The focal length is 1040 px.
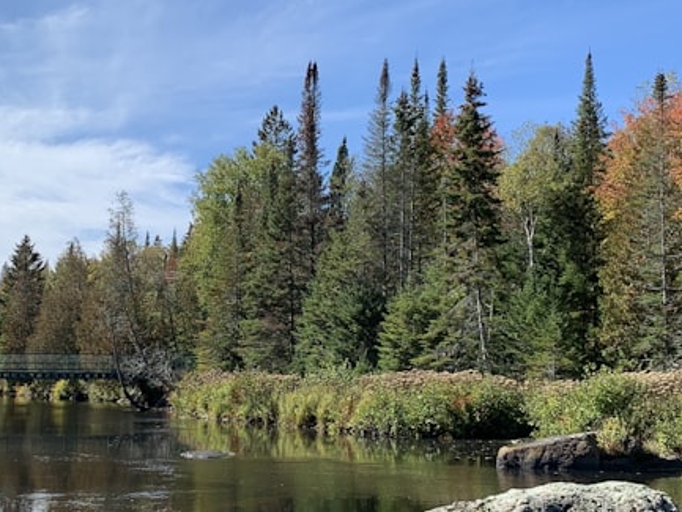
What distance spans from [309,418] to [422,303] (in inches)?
402

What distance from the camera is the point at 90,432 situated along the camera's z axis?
3983 centimetres

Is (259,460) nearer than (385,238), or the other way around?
(259,460)

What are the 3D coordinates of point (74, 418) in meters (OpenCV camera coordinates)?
(-12.85, 7.83, 48.99)

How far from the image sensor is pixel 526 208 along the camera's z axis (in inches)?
2212

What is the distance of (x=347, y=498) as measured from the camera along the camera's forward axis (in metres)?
21.3

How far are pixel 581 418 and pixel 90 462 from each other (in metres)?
14.0

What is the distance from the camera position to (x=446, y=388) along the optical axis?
36.4 metres

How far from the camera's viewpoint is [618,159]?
55.8m

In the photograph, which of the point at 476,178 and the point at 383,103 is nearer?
the point at 476,178

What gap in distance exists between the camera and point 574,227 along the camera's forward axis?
4965 centimetres

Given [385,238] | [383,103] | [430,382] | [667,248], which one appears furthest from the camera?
[383,103]

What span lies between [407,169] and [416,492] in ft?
136

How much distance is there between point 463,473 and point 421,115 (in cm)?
4659

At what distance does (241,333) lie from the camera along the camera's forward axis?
201 ft

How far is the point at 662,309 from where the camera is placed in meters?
44.2

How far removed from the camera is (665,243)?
44594 mm

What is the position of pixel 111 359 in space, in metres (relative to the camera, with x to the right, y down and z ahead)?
(-15.03, 6.80, 66.54)

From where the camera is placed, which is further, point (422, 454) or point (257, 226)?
point (257, 226)

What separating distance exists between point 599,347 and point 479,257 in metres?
7.50

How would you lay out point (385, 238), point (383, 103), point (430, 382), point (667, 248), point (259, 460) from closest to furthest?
point (259, 460) < point (430, 382) < point (667, 248) < point (385, 238) < point (383, 103)

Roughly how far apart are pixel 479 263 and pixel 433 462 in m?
17.8

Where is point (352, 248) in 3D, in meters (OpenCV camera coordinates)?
(0.56, -0.43, 59.75)
